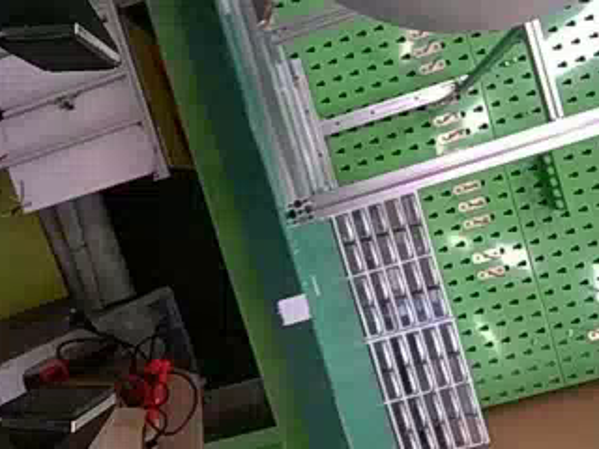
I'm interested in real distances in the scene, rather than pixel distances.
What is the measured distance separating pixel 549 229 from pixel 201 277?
39.88 inches

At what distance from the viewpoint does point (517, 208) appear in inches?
43.26

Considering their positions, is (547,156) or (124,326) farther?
(547,156)

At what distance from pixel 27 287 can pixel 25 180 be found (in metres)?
0.331

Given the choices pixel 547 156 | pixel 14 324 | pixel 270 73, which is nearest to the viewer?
pixel 270 73

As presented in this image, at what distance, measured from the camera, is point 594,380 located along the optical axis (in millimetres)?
1102

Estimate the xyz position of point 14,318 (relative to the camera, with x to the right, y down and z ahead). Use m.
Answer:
(-0.678, 0.225, 0.983)

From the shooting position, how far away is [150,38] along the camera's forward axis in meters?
0.957

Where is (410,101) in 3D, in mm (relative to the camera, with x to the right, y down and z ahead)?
(304, -334, 1087)

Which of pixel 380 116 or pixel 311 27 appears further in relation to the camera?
pixel 380 116

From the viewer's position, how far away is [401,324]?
0.994 m

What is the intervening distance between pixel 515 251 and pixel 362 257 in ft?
1.525

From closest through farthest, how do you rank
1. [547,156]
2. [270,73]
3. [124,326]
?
[270,73]
[124,326]
[547,156]

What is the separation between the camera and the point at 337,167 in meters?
1.152

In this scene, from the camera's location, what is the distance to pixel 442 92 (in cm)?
107.3

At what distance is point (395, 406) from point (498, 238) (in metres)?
0.539

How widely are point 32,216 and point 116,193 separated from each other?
0.224 meters

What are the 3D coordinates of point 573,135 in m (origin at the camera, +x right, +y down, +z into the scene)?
(0.215, -0.070, 0.304)

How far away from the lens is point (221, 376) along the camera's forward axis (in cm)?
125.1

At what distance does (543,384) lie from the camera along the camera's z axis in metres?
1.112

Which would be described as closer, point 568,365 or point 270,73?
point 270,73

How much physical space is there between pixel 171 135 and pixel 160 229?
41.8 cm

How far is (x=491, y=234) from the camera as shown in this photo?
1.111 m
